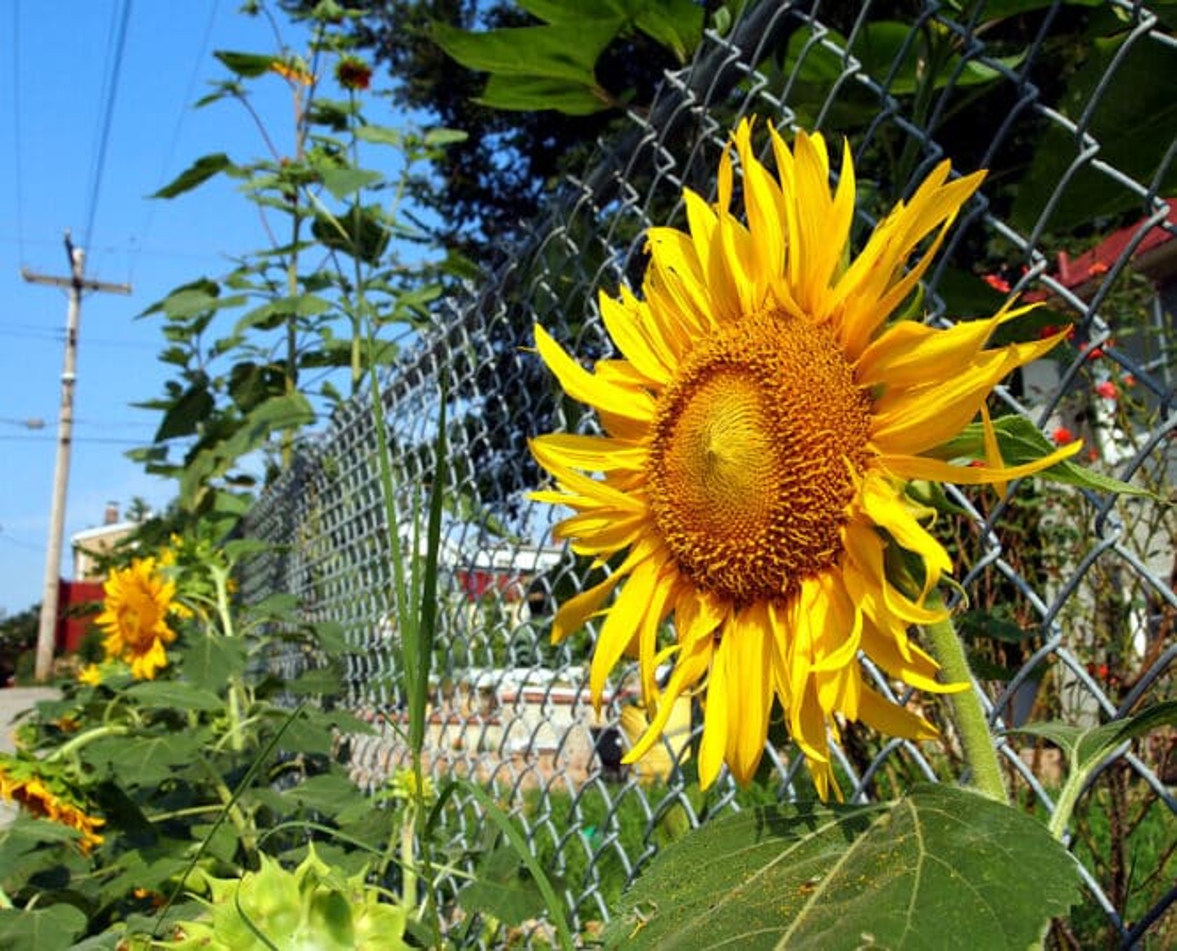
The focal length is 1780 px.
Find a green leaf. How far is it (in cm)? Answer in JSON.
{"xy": [856, 877], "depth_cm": 52.5}
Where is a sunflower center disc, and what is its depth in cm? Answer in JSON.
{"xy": [757, 456], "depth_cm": 59.9}
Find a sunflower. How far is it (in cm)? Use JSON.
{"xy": [774, 460], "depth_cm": 59.5}
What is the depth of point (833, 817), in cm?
56.8
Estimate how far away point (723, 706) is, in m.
0.606
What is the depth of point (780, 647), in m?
0.592
